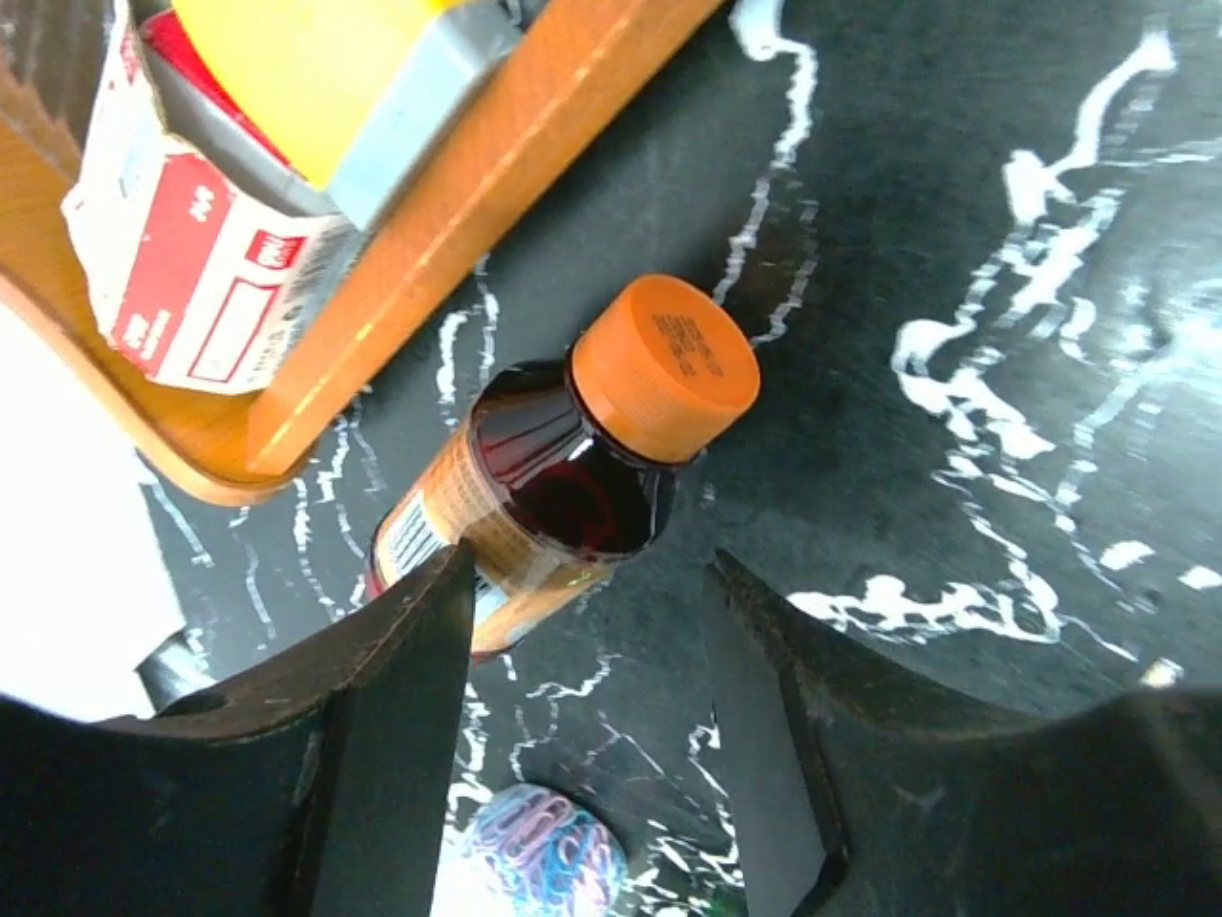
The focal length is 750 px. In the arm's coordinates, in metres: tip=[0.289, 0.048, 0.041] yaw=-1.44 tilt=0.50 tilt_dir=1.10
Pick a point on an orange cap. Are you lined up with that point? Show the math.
Orange cap: pixel (663, 363)
Where the gripper would land: (588, 559)
Gap right in the picture ≈ 0.017 m
Gap up in the picture ≈ 0.051 m
Picture right, in the arm's axes = (cos(yaw), sin(yaw)) = (cos(-1.44), sin(-1.44)) = (0.130, -0.991)
Picture up, in the arm's axes = (-sin(yaw), cos(yaw)) = (0.991, 0.130)
Move = gap right × picture right + gap up × picture up = 0.017 × (0.130, -0.991) + 0.051 × (0.991, 0.130) = (0.053, -0.010) m
Target = tip + move = (0.289, 0.048) + (0.053, -0.010) = (0.342, 0.038) m
Length of the move = √(0.053² + (-0.010)²) = 0.054 m
Lined up (within 0.02 m)? 0.054 ≥ 0.02, so no
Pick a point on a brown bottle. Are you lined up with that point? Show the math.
Brown bottle: pixel (558, 472)
Where the gripper would land: (588, 559)
Gap right in the picture ≈ 0.001 m
Gap up in the picture ≈ 0.029 m
Picture right, in the arm's axes = (cos(yaw), sin(yaw)) = (cos(-1.44), sin(-1.44)) = (0.130, -0.991)
Picture up, in the arm's axes = (-sin(yaw), cos(yaw)) = (0.991, 0.130)
Move = gap right × picture right + gap up × picture up = 0.001 × (0.130, -0.991) + 0.029 × (0.991, 0.130) = (0.029, 0.003) m
Target = tip + move = (0.289, 0.048) + (0.029, 0.003) = (0.318, 0.051) m
Length of the move = √(0.029² + 0.003²) = 0.029 m
Lined up (within 0.02 m)? 0.029 ≥ 0.02, so no
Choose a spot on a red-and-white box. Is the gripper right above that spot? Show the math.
Red-and-white box: pixel (210, 266)
Where the gripper would land: (588, 559)
Gap right in the picture ≈ -0.079 m
Gap up in the picture ≈ 0.050 m
Picture right, in the arm's axes = (cos(yaw), sin(yaw)) = (cos(-1.44), sin(-1.44)) = (0.130, -0.991)
Picture up, in the arm's axes = (-sin(yaw), cos(yaw)) = (0.991, 0.130)
Move = gap right × picture right + gap up × picture up = -0.079 × (0.130, -0.991) + 0.050 × (0.991, 0.130) = (0.039, 0.085) m
Target = tip + move = (0.289, 0.048) + (0.039, 0.085) = (0.328, 0.133) m
Length of the move = √(0.039² + 0.085²) = 0.094 m
Lined up (within 0.02 m)? 0.094 ≥ 0.02, so no
